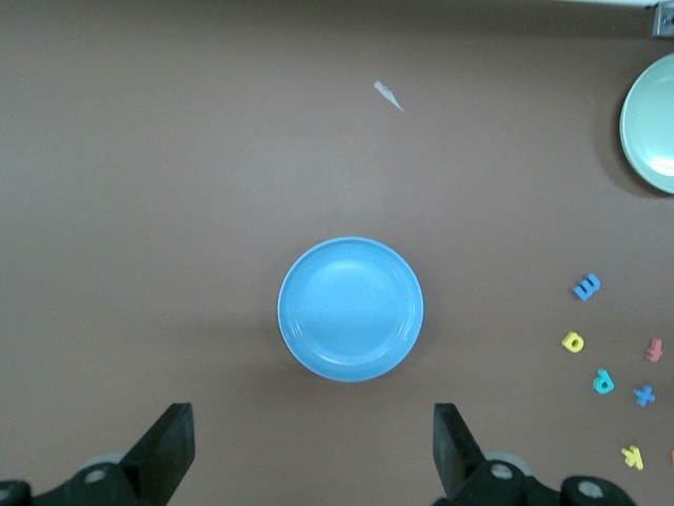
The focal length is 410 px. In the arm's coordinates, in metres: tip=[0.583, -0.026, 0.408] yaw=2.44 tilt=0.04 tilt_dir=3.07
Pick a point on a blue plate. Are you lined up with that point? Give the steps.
Blue plate: pixel (351, 308)
Spot straight below the gripper: (323, 283)
Gap right in the image ≈ 0.038 m
Gap up in the image ≈ -0.036 m
Image right, in the arm's axes = (cos(yaw), sin(yaw)) = (cos(2.44), sin(2.44)) = (-0.764, 0.645)
Image up, in the arm's axes = (-sin(yaw), cos(yaw)) = (-0.645, -0.764)
Move = gap right × image right + gap up × image up = 0.038 × (-0.764, 0.645) + (-0.036) × (-0.645, -0.764) = (-0.006, 0.052) m
Goal = tip + move = (0.583, -0.026) + (-0.006, 0.052) = (0.577, 0.026) m
Length of the move = √((-0.006)² + 0.052²) = 0.052 m
Lined up (within 0.02 m)? 0.052 ≥ 0.02, so no
